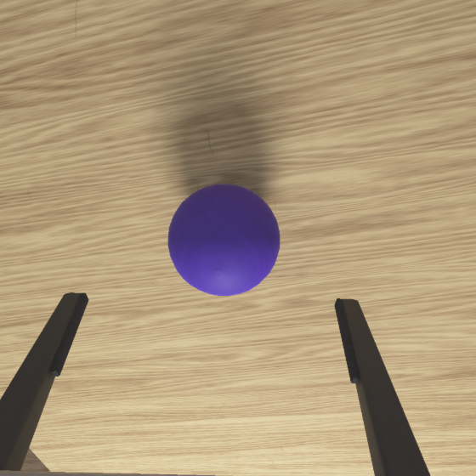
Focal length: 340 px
Relative to the gripper, how far over to the left or right is the ball located at (223,240)?

Right 0.003 metres

Looking down from my wrist, is the surface at (437,373) off to my left? Return a boolean.

False

Determine how far the end effector tips are from the surface at (373,267).

0.158 metres

how much further does the gripper need to advance to be level with the ball located at (223,240)

0.042 metres

Question for the scene: gripper goes 0.032 metres ahead in its facing direction — is the surface at (437,373) still beyond it? Return a boolean.

True

what's the side-to-side gap from the fingers to the surface at (208,467)

Left 0.025 metres

i need the depth for the surface at (208,467)

0.415 metres

